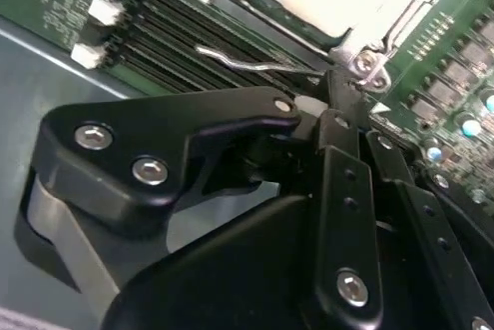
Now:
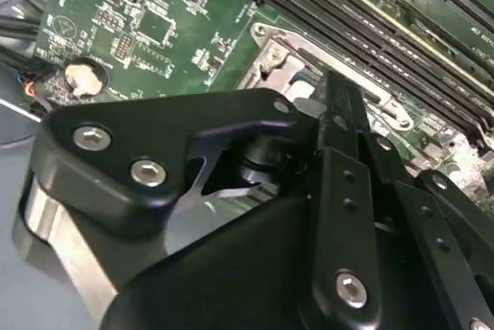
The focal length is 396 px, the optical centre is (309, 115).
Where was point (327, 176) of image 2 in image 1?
on the gripper
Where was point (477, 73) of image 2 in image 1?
out of view
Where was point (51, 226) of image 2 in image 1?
on the gripper
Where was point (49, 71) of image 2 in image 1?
out of view
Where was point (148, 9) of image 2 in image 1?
out of view
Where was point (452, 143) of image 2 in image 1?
out of view
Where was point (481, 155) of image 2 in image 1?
out of view
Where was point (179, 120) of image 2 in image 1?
on the gripper
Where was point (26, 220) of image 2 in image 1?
on the gripper
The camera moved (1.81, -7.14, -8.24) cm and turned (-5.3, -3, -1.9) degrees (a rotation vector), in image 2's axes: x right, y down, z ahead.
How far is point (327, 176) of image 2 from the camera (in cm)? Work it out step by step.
Same point in image 1: it moves with the camera, so can't triangulate
Estimated depth ≈ 8.8 cm
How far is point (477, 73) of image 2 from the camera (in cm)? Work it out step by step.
Same point in image 1: out of view, so can't triangulate
Estimated depth ≈ 20.2 cm
